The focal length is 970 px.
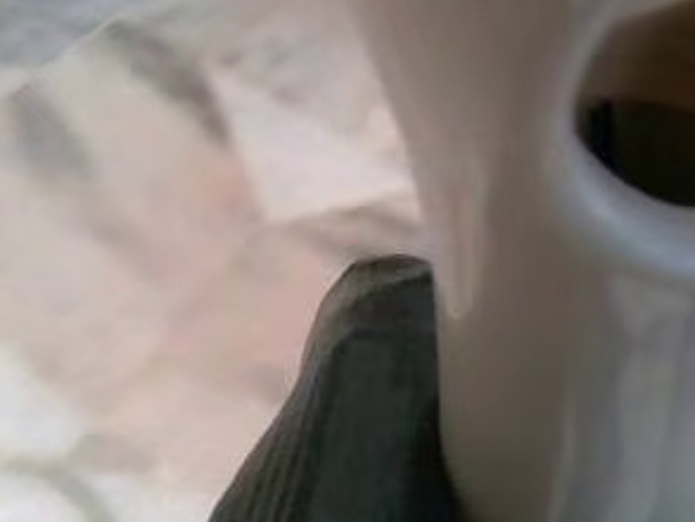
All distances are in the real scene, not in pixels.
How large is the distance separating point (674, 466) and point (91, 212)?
995mm

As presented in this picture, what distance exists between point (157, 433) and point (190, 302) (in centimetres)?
14.0

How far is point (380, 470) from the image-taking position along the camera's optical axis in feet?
0.21

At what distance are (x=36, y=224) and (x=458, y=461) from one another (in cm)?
97.5

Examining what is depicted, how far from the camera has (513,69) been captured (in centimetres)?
5.2

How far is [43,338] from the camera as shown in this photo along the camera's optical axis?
3.024ft

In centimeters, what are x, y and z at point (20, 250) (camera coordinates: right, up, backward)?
(-30.5, 1.1, -96.8)

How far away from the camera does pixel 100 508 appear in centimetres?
84.9

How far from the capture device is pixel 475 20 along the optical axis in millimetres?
52

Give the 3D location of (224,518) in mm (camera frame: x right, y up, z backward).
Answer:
(-8, -18, -68)

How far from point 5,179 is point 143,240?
0.481 ft

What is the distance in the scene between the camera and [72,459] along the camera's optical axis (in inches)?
34.17

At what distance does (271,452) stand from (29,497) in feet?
2.74

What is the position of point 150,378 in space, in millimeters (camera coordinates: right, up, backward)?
(-176, -107, -919)

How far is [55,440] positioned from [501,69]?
87.6 centimetres

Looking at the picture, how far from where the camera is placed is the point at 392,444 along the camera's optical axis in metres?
0.07

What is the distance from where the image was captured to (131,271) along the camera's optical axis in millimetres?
980

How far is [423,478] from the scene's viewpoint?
0.211 ft
